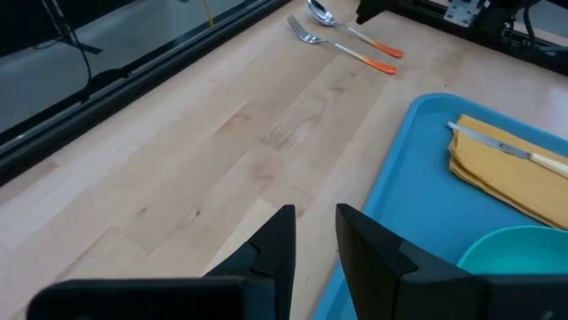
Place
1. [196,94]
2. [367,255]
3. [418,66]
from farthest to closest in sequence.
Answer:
[418,66]
[196,94]
[367,255]

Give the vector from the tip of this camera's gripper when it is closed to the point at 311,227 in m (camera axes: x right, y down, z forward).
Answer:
(0.014, 0.045, 0.178)

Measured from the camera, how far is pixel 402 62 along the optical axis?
491 mm

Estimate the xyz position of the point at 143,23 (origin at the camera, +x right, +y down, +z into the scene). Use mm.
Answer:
(-1080, -1051, 2148)

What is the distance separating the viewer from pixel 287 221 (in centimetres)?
9.0

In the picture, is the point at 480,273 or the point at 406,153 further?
the point at 406,153

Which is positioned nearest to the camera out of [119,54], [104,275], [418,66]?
[104,275]

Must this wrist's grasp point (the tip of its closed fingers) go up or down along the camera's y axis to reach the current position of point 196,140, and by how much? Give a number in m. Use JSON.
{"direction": "up", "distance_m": 0.045}

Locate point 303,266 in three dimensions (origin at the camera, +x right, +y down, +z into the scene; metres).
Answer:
(0.016, 0.094, 0.263)

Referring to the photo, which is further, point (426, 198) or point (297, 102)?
point (297, 102)

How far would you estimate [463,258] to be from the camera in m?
0.248

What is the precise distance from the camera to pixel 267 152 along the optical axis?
339mm

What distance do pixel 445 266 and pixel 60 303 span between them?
0.068m

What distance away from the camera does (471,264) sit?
262 millimetres

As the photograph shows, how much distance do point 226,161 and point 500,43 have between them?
0.577m

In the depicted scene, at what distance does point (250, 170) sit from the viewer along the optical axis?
321 mm

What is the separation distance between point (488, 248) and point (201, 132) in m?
0.325

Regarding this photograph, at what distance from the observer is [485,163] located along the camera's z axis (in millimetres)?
350

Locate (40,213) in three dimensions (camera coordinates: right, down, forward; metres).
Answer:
(-0.229, 0.047, 0.265)

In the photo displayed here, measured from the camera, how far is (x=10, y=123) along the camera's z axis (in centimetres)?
141.1

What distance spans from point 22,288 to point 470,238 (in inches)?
16.13

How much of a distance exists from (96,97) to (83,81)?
166.1cm

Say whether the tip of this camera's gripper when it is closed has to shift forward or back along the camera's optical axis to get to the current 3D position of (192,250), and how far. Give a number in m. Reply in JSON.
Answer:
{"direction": "forward", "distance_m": 0.151}

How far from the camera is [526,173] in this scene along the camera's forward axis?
0.350 meters

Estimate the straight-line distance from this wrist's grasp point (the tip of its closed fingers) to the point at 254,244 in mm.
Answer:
41

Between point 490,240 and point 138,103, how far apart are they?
1.368ft

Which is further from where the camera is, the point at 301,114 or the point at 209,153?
the point at 301,114
